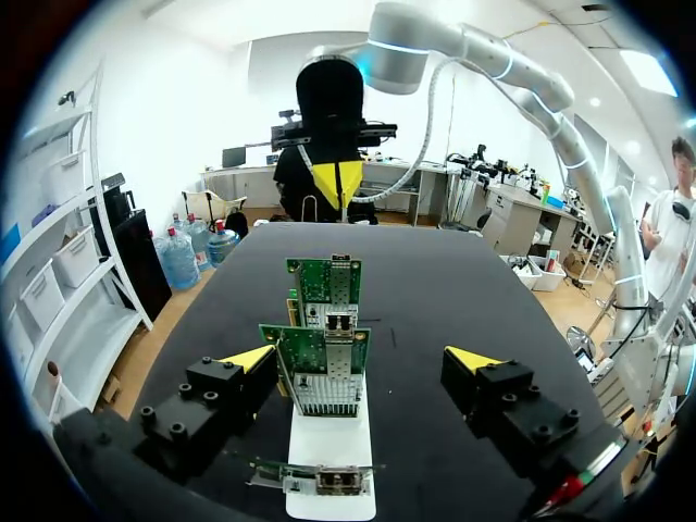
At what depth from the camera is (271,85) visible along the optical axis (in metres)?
2.10

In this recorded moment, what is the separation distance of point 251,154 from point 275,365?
3228 millimetres

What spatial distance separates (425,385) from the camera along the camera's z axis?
243 mm

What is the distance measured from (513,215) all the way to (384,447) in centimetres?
196.0

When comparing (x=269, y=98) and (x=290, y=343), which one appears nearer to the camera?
(x=290, y=343)

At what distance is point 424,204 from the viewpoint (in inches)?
113.06

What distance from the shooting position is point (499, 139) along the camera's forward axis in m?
2.30

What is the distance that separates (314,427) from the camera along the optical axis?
0.615ft

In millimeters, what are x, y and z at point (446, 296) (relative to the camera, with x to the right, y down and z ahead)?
(159, 55, 394)

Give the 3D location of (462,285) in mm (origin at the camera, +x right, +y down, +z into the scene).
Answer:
(208, 39, 426)

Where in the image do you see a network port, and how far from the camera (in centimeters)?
(339, 322), 11.8 centimeters

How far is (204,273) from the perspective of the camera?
5.236 ft

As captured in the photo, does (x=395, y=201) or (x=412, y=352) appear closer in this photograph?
(x=412, y=352)

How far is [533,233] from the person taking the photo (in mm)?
1633

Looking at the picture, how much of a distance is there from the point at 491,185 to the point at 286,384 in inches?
86.80

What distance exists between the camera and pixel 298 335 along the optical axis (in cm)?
12.6

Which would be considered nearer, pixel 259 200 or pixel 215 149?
pixel 215 149

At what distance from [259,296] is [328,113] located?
302 mm
